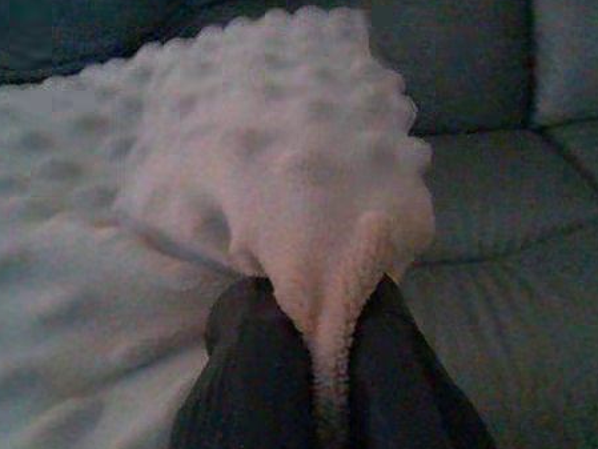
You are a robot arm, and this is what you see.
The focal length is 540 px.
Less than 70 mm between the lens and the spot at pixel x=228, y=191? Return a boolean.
false
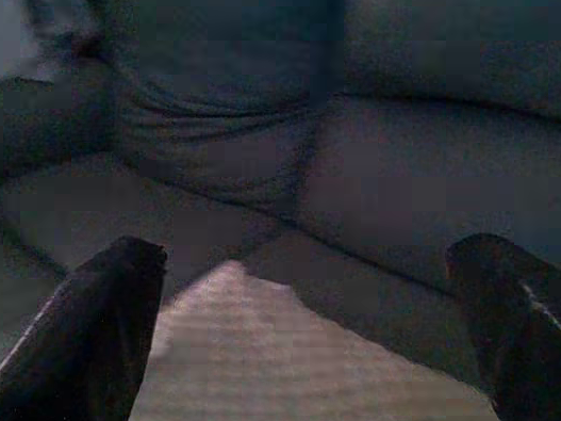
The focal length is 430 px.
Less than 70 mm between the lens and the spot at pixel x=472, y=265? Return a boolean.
false
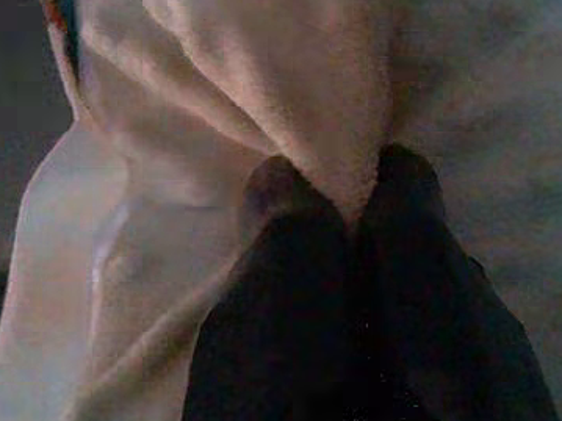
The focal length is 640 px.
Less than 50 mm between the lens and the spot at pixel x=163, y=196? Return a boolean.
false
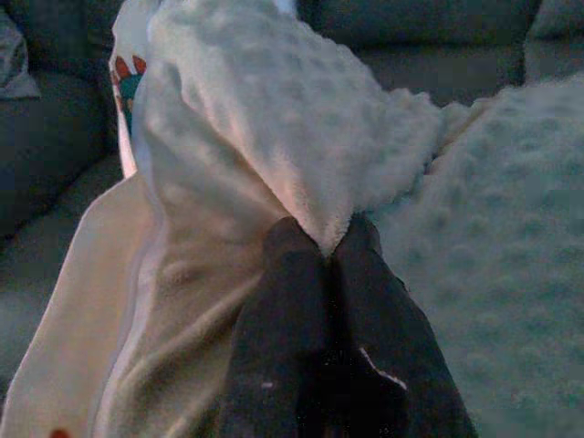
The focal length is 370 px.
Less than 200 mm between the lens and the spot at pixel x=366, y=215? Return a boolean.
true
